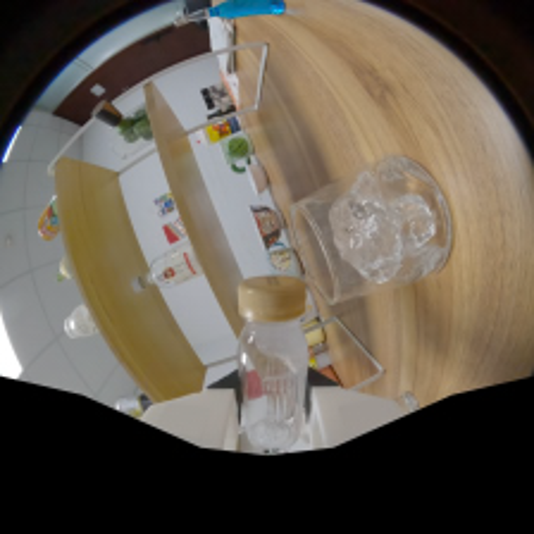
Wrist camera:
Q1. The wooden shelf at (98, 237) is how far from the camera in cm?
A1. ~23.3 cm

